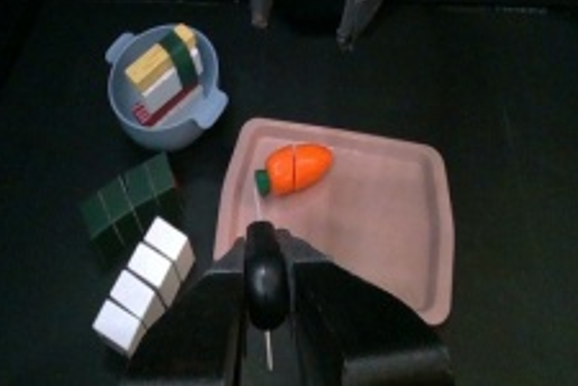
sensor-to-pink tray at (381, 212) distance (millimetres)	393
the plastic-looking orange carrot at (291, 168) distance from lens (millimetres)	386
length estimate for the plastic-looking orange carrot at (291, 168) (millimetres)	60
